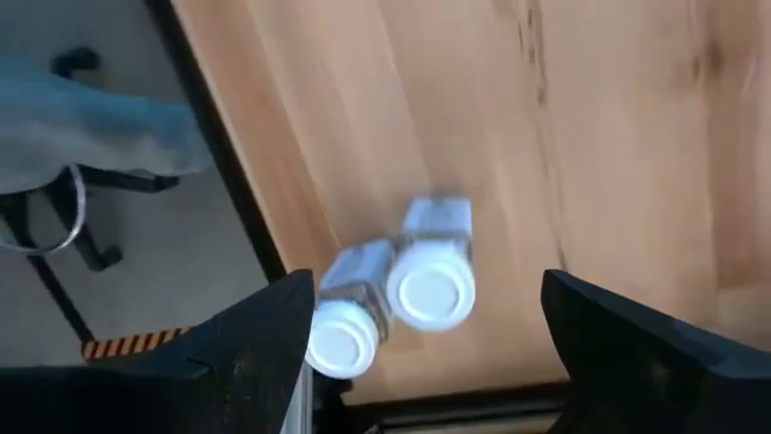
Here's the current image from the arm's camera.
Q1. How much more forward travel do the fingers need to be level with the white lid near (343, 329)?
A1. About 81 millimetres.

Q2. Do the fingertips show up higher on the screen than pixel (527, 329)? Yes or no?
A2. Yes.

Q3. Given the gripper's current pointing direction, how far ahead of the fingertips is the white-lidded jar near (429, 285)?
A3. About 73 millimetres.

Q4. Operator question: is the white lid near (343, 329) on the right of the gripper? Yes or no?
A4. No.

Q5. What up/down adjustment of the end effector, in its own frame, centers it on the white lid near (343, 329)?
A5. Down by 76 millimetres.

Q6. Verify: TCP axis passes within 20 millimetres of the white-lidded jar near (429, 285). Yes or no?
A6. No.

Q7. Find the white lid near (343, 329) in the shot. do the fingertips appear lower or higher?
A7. Higher.

